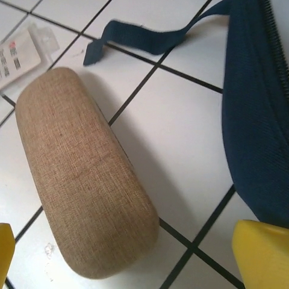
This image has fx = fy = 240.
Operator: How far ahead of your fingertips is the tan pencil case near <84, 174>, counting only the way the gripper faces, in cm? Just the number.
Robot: 5.2
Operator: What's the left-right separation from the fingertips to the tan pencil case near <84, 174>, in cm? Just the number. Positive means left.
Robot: 2.2
